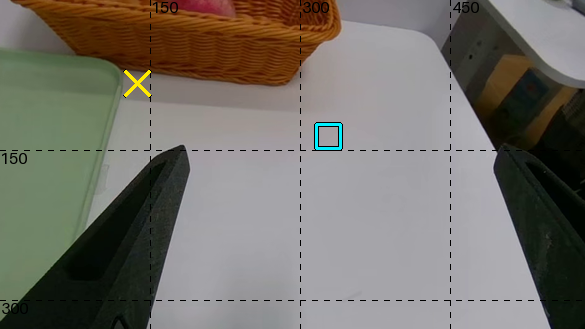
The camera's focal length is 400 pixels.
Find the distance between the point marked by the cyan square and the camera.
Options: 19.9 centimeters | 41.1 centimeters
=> 41.1 centimeters
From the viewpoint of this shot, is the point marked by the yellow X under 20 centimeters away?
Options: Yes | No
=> No
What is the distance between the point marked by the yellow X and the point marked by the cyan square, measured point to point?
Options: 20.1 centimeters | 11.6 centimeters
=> 20.1 centimeters
